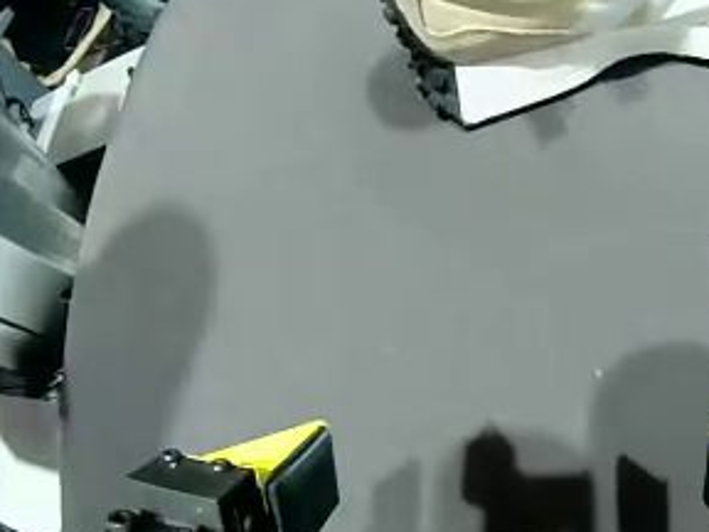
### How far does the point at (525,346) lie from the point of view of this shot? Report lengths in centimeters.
around 22 cm

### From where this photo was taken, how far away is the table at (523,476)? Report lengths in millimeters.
around 203 mm

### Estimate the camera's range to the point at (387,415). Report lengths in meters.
around 0.24 m

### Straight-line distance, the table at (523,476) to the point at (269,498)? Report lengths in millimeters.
around 149 mm

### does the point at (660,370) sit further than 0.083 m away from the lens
yes

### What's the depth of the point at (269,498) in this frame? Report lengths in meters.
around 0.09 m

